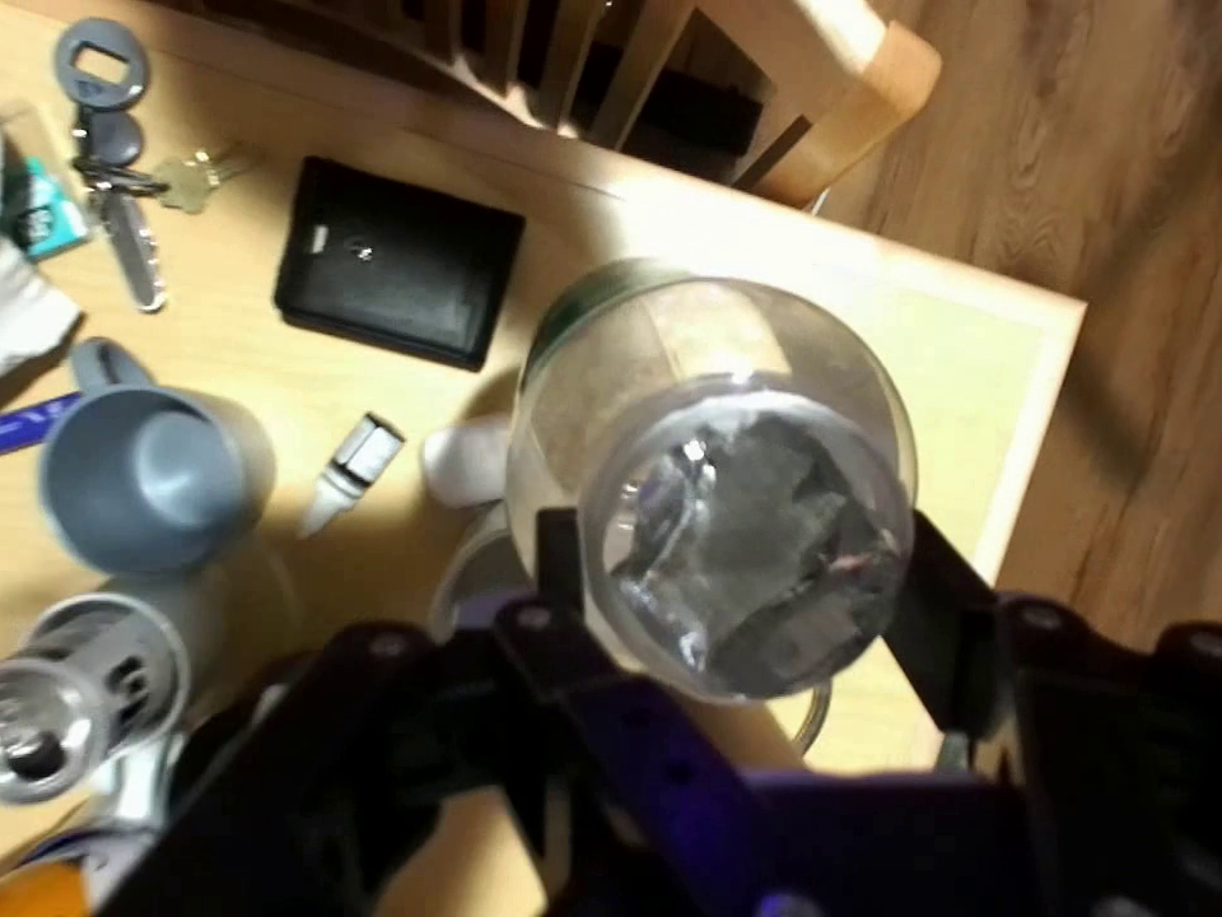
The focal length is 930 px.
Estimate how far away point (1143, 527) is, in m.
1.43
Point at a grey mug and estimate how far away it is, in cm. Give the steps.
Pixel: (159, 462)
Endpoints: (98, 569), (186, 393)
Size in pixels = √((186 - 98)² + (569 - 393)²) = 197 px
Physical size ≈ 9.3 cm
Depth = focal length × physical size / size in pixels = 930 × 9.3 / 197 = 43.9 cm
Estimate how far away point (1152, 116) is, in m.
1.38
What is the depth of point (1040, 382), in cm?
52.0
